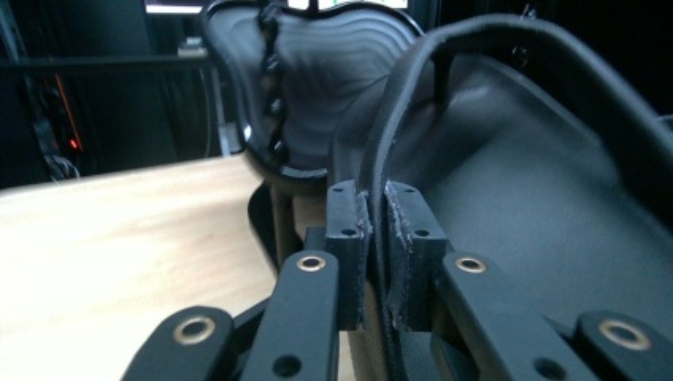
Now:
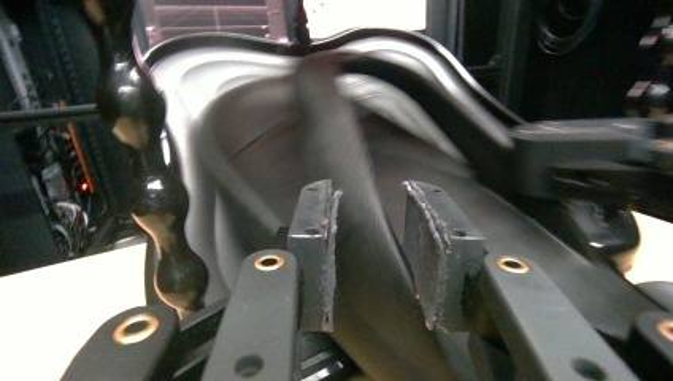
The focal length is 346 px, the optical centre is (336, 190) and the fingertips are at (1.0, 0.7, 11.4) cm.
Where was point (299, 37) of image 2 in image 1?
[310, 6]
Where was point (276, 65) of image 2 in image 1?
[295, 27]
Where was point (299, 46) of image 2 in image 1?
[308, 13]
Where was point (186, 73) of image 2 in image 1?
[233, 28]
